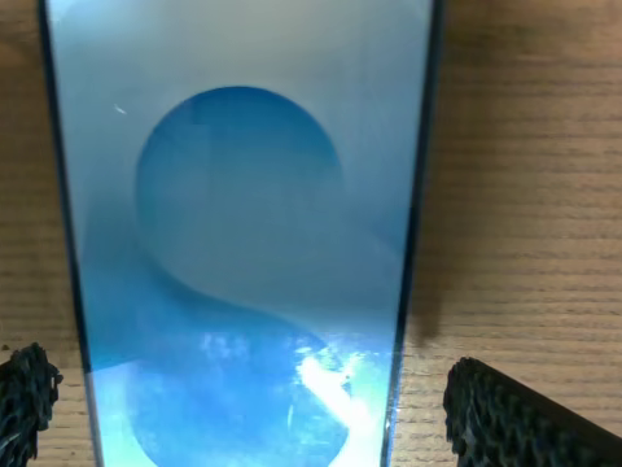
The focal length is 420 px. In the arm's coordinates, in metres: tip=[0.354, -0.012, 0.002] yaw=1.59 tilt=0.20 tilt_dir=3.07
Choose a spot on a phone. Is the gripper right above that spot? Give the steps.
Phone: at (241, 108)
Where the gripper would land: (245, 365)
Error right in the image ≈ -0.001 m
Error up in the image ≈ 0.060 m
Image right, in the arm's axes = (cos(yaw), sin(yaw)) = (cos(1.59), sin(1.59)) = (-0.019, 1.000)
Image up, in the arm's axes = (-sin(yaw), cos(yaw)) = (-1.000, -0.019)
Move = error right * image right + error up * image up = -0.001 * (-0.019, 1.000) + 0.060 * (-1.000, -0.019) = (-0.060, -0.002) m
Target = tip + move = (0.354, -0.012) + (-0.060, -0.002) = (0.294, -0.014) m
Length of the move = sqrt((-0.060)^2 + (-0.002)^2) = 0.060 m
Lined up (within 0.02 m)? 0.060 >= 0.02, so no
